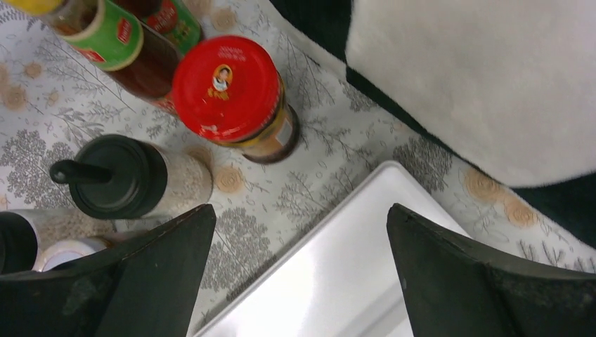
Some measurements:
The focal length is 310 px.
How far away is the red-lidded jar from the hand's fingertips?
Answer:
~7.1 cm
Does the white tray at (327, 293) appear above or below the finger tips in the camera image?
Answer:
below
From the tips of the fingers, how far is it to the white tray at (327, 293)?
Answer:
~17.4 cm
